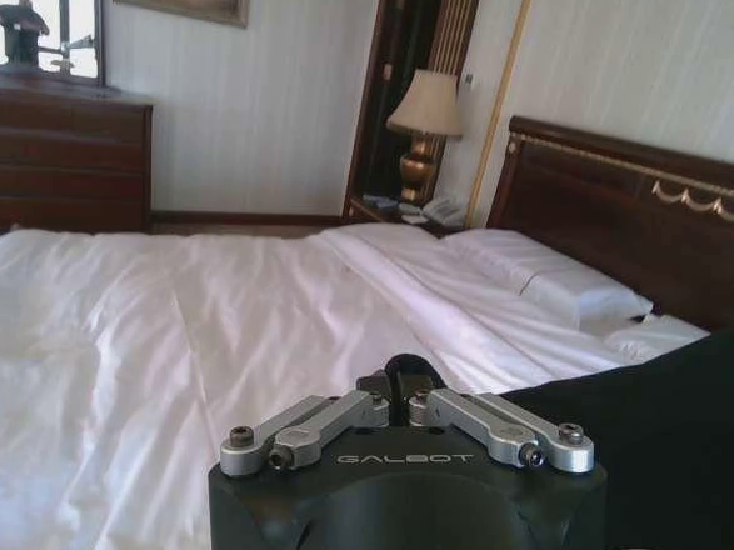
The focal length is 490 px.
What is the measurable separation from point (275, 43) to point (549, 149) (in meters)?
2.10

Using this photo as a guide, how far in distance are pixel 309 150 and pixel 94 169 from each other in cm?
153.9

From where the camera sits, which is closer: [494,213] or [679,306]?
[679,306]

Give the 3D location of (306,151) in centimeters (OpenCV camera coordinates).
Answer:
(-45.9, -94.2, 376.2)

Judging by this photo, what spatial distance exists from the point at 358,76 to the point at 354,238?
2.28 m

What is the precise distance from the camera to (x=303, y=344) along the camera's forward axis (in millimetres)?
1193

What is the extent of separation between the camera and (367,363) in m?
1.16

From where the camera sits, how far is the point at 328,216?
407.2 cm

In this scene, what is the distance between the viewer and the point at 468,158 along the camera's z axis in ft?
8.98

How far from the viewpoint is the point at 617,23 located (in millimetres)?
1959

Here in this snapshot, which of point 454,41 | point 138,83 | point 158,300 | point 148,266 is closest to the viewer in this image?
point 158,300

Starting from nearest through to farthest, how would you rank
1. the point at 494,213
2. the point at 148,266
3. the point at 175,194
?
the point at 148,266, the point at 494,213, the point at 175,194

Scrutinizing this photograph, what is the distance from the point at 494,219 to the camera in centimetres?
250.1

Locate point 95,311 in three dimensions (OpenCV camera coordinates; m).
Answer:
(-0.643, 0.087, 1.159)

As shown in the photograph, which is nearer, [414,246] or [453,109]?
[414,246]

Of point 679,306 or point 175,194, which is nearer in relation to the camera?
point 679,306

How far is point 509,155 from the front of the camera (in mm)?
2386

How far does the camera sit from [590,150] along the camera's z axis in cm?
201.6

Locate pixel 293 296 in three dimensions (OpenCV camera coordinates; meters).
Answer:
(-0.213, 0.063, 1.422)

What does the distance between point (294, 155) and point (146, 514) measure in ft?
10.77

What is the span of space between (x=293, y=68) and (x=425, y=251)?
90.19 inches

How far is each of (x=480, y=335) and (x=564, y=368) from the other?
218 mm

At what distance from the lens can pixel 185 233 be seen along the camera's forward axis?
338.2 centimetres
